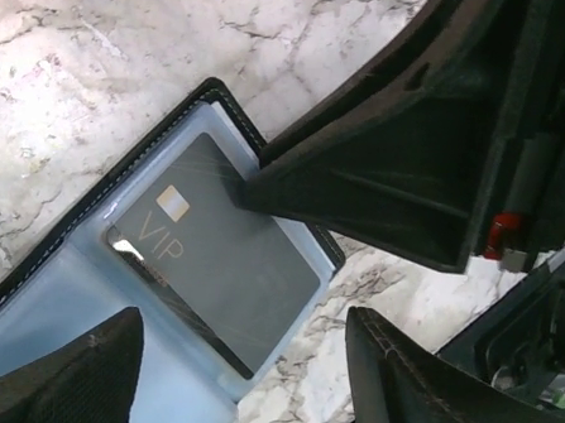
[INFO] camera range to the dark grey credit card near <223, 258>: 8 in
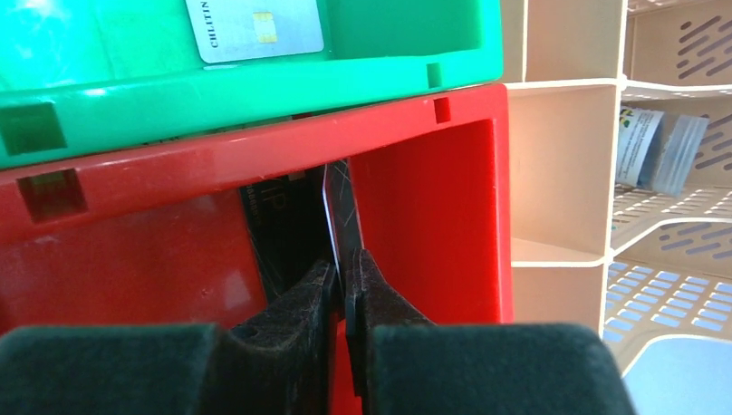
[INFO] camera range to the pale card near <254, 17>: 6 in
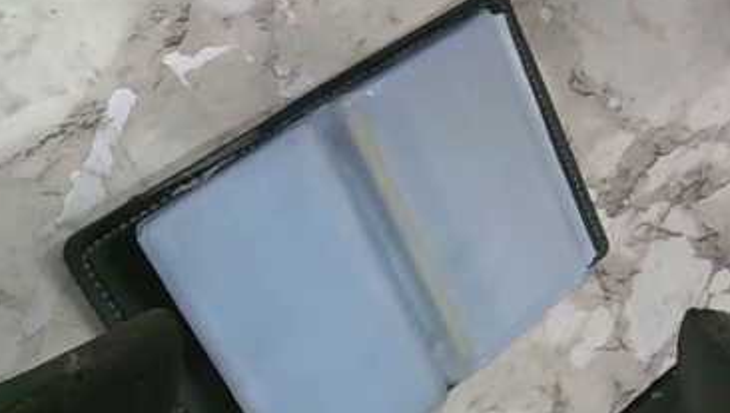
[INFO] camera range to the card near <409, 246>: 10 in
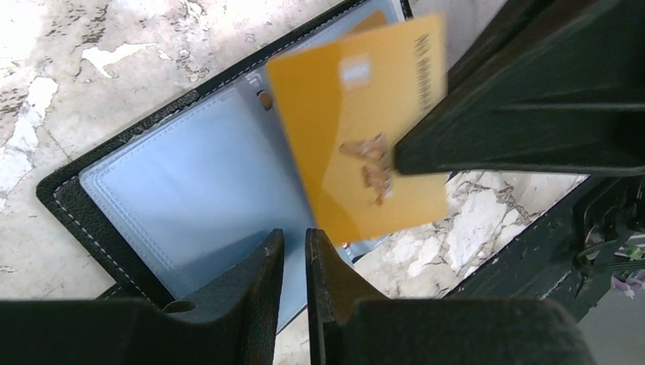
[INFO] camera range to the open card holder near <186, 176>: 5 in
